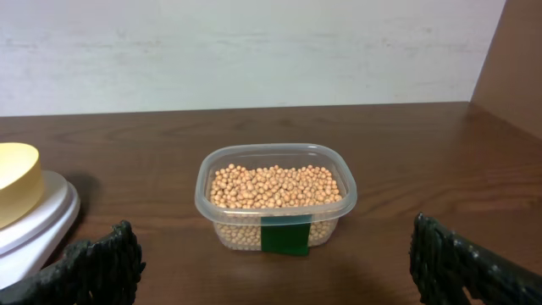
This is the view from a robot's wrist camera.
**How far do the fingertips need to slide left or right to match up with the white scale at column 30, row 237? Don't use digits.**
Left by two hundred thirty-five millimetres

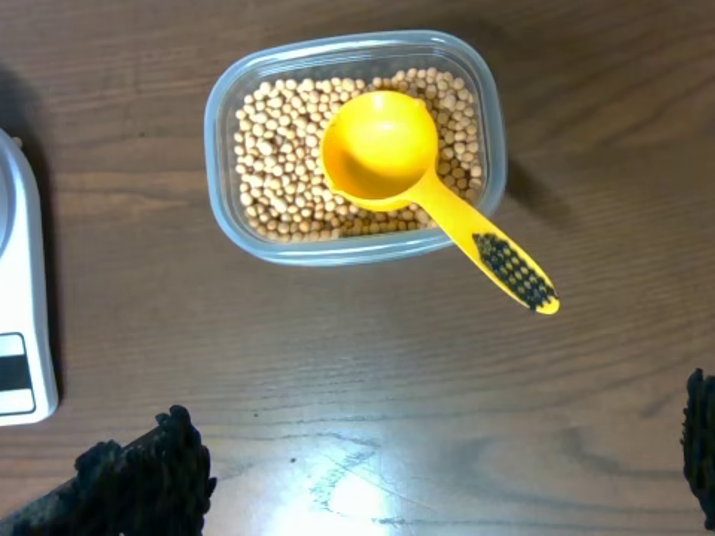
**How far do the fingertips need to slide left or right to match up with the yellow scoop at column 379, row 143? Don't use digits.**
Left by twenty-seven millimetres

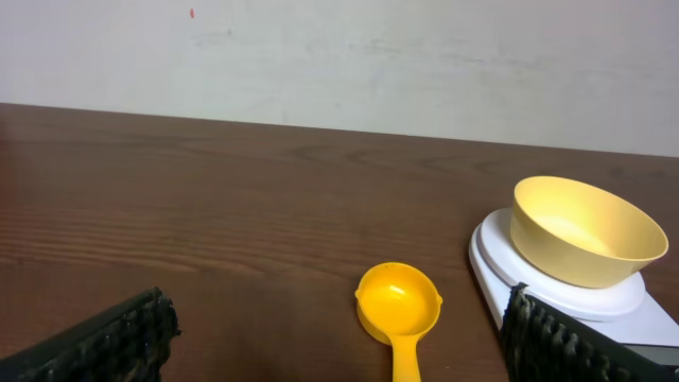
**How far do the fingertips need to slide left or right to match up with the yellow scoop at column 397, row 295? Don't use digits.**
Right by forty-seven millimetres

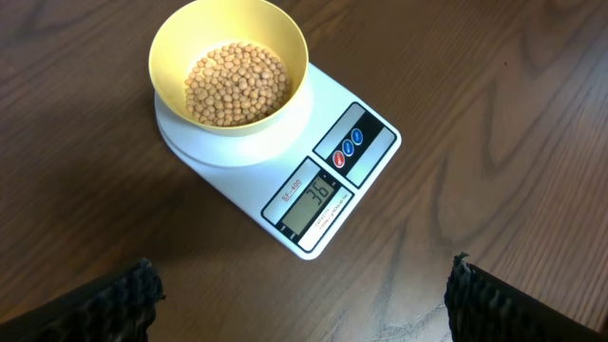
**How far do the fingertips need to slide left or right to match up with the pale-yellow bowl at column 210, row 24? Don't use digits.**
Left by eighty-two millimetres

